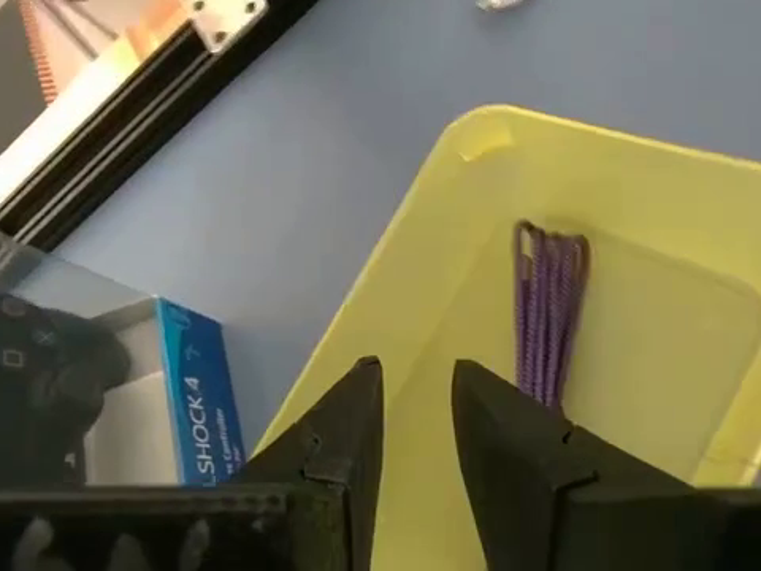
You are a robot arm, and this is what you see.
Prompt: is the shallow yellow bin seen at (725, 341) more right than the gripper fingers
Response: yes

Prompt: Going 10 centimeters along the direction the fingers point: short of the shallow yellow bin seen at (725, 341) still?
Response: no

